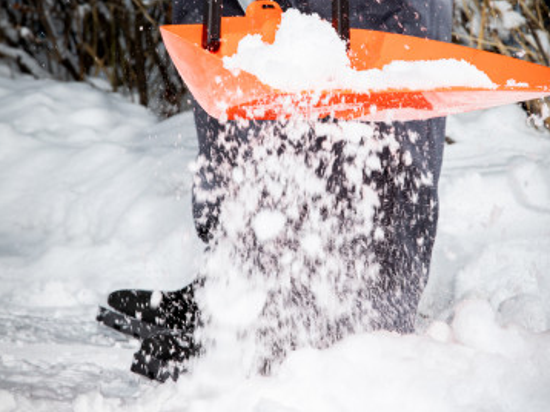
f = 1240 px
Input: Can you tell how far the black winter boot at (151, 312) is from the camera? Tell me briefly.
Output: Maybe 1.49 m.
